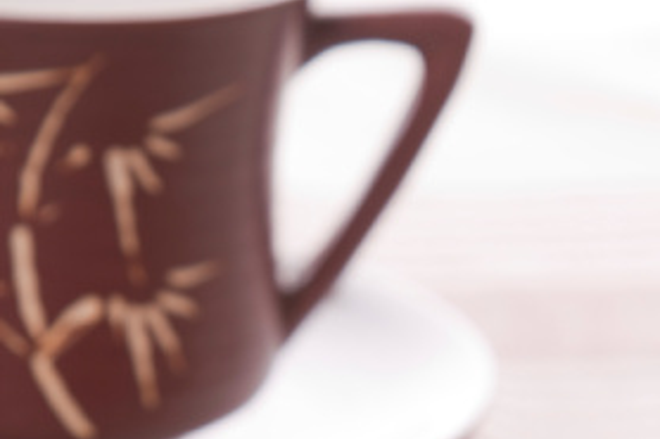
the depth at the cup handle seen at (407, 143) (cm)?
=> Roughly 40.5 centimeters.
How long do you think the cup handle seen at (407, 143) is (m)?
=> Roughly 0.052 meters.
